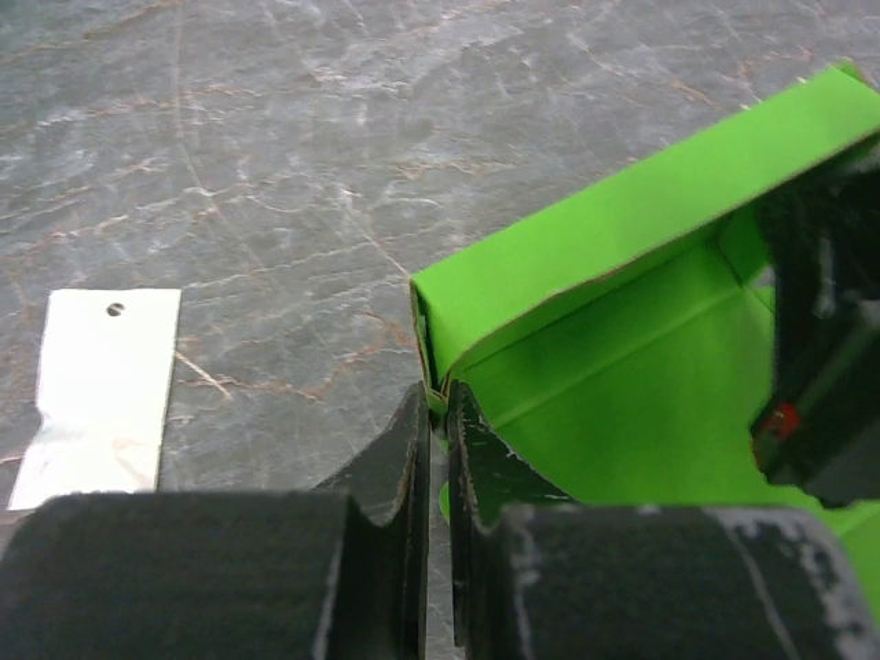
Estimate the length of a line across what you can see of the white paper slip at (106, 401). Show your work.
Actual size: about 4.7 cm
Edges: (38, 392), (166, 409)
Size in pixels = sqrt((166 - 38)^2 + (409 - 392)^2) = 129 px
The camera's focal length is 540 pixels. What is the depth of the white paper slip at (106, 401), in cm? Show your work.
Depth = focal length * actual size / size in pixels = 540 * 4.7 / 129 = 19.7 cm
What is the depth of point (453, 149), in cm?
22.4
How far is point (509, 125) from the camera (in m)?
0.228
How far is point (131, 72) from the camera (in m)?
0.243
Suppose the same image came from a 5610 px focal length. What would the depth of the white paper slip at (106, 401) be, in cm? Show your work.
Depth = focal length * actual size / size in pixels = 5610 * 4.7 / 129 = 204.4 cm
